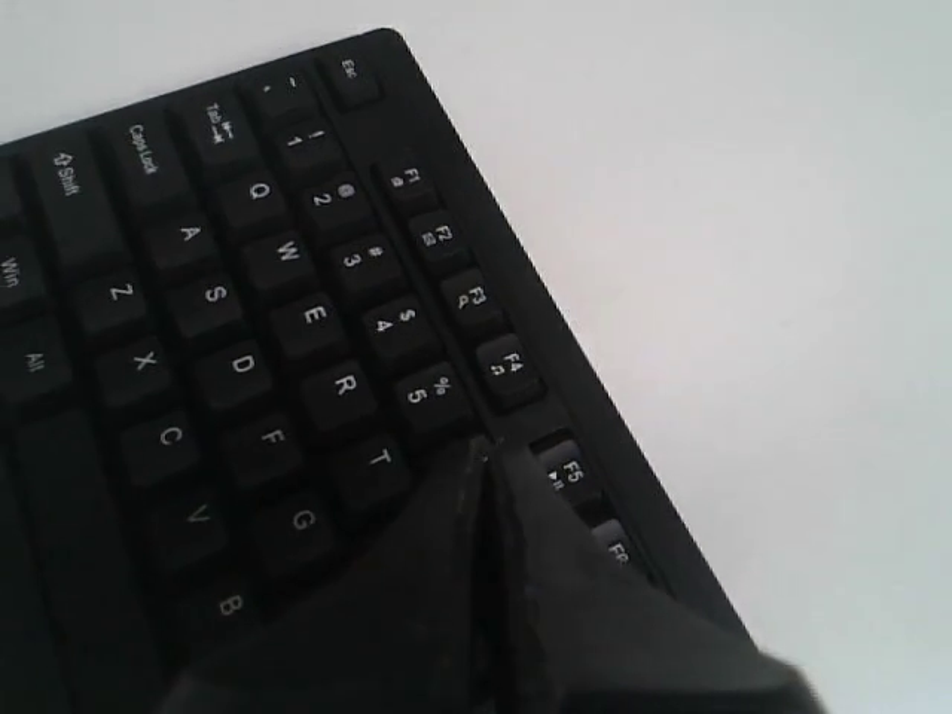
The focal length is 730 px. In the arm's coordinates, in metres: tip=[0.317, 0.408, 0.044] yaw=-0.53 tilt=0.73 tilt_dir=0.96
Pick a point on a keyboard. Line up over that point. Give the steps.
Keyboard: pixel (272, 290)
Going straight down, the gripper lands at: (463, 553)
Offset right in the image ≈ -0.048 m
Offset up in the image ≈ 0.061 m
Image right, in the arm's axes = (cos(yaw), sin(yaw)) = (cos(-0.53), sin(-0.53)) = (0.863, -0.506)
Image up, in the arm's axes = (-sin(yaw), cos(yaw)) = (0.506, 0.863)
Move = offset right × image right + offset up × image up = -0.048 × (0.863, -0.506) + 0.061 × (0.506, 0.863) = (-0.011, 0.077) m
Goal = tip + move = (0.317, 0.408) + (-0.011, 0.077) = (0.306, 0.485) m
Distance to move = √((-0.011)² + 0.077²) = 0.078 m
Lined up before moving (within 0.02 m)? 0.078 ≥ 0.02, so no
